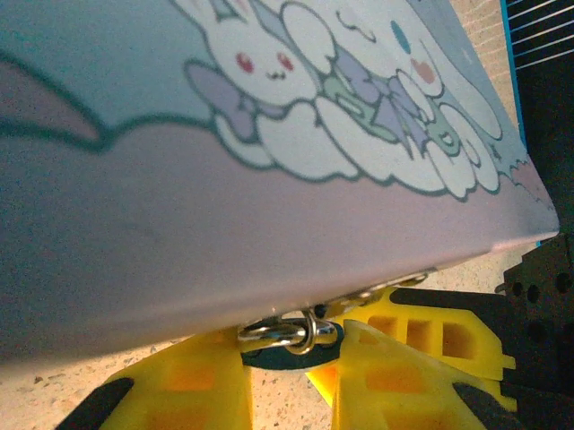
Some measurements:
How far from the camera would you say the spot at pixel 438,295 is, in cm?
11.8 cm
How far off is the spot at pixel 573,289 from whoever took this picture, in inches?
4.2 in
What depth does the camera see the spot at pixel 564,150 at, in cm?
50.3 cm
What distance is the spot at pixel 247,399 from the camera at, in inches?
3.0 in
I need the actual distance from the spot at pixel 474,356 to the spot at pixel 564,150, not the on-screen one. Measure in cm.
54.7 cm
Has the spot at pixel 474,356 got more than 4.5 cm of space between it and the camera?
Yes
